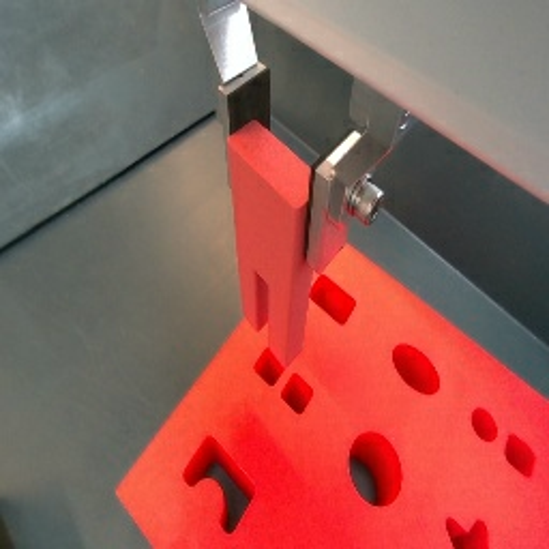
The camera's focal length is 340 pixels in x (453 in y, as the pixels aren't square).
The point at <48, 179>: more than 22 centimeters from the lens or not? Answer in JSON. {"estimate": true}
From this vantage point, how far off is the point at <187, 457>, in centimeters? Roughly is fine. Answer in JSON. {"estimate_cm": 22}
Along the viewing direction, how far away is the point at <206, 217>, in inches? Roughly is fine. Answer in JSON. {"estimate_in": 15}
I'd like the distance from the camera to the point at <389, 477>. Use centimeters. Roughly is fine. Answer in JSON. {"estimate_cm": 24}
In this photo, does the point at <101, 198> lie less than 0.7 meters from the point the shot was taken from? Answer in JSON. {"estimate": true}
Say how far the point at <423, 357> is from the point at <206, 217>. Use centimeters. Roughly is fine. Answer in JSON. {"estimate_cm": 24}
